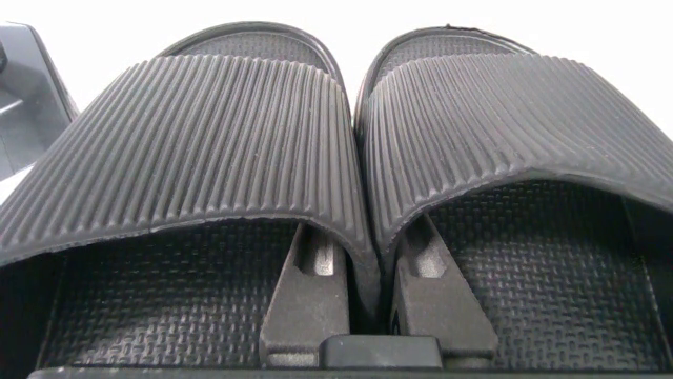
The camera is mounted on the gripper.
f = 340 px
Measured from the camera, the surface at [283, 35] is 152 millimetres away.
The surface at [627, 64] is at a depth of 419 millimetres.
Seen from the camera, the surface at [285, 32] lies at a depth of 151 millimetres.
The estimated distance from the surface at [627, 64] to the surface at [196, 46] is 511 millimetres.
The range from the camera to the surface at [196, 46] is 142 millimetres.
